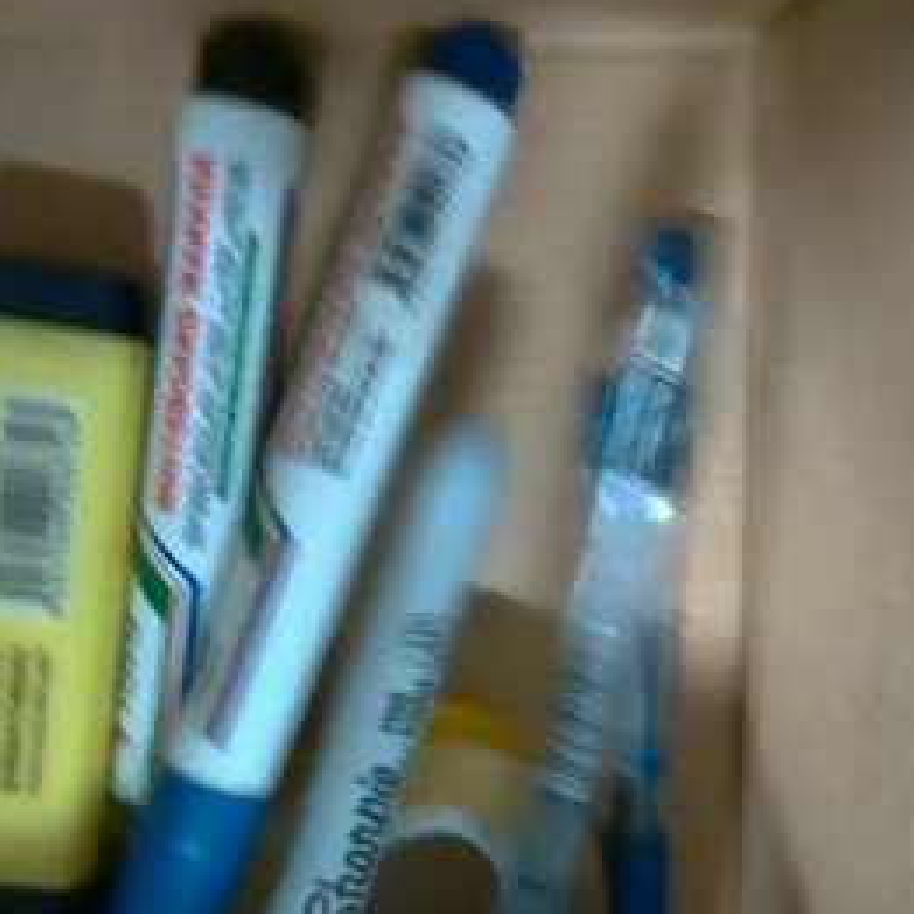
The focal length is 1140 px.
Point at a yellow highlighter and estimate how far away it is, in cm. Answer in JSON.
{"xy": [26, 632], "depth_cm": 14.7}
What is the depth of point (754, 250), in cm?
16.2
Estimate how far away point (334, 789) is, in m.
0.151
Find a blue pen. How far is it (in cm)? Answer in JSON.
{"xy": [621, 663], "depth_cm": 17.4}
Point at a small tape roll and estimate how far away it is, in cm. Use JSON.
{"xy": [425, 894], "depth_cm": 17.3}
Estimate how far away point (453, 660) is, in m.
0.171
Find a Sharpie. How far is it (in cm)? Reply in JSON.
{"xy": [372, 807], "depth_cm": 15.2}
